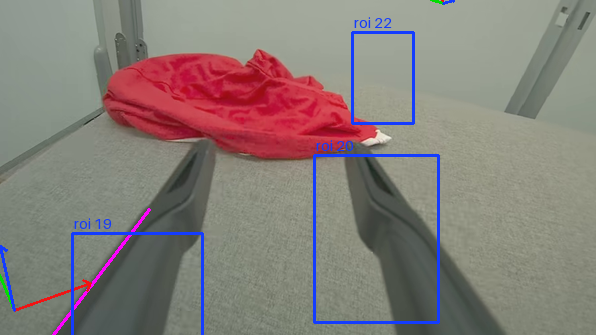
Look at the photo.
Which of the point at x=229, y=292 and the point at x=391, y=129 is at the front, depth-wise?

The point at x=229, y=292

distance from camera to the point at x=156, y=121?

30.2 centimetres

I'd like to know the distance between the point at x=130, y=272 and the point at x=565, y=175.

42.1 centimetres

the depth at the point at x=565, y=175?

35.4 centimetres

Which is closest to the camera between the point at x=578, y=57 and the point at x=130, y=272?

The point at x=130, y=272

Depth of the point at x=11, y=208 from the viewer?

23.1 centimetres

